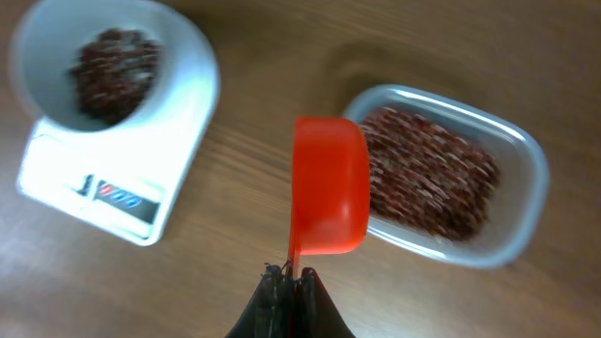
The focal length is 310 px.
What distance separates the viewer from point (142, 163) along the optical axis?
30.1cm

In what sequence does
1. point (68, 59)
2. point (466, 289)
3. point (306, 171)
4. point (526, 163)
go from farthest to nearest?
1. point (466, 289)
2. point (68, 59)
3. point (526, 163)
4. point (306, 171)

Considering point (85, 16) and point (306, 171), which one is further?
point (85, 16)

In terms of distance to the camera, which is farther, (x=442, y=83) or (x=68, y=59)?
(x=442, y=83)

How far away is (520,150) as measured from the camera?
249 mm

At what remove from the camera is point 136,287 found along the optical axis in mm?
319

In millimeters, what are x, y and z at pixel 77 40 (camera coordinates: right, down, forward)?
(-202, -117, 279)

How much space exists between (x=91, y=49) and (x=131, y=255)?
0.670 ft

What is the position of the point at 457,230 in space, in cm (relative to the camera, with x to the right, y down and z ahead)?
(13.8, 5.4, 27.8)

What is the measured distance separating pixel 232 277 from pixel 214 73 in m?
0.205

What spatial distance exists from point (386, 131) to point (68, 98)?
279mm

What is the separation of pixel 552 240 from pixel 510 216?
0.105 m

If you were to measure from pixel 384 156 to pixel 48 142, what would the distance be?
12.79 inches

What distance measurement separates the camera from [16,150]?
329 mm

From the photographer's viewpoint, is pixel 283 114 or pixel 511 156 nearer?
pixel 511 156

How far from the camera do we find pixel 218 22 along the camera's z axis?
0.330 meters

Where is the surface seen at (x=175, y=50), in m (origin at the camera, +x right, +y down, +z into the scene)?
(-0.116, -0.110, 0.287)

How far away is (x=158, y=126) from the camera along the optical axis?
287mm

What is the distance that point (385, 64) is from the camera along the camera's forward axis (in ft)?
1.061

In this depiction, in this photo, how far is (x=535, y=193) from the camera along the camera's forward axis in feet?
0.787

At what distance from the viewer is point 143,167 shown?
0.301m

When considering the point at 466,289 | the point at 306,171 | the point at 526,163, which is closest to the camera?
the point at 306,171

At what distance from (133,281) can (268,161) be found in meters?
0.186
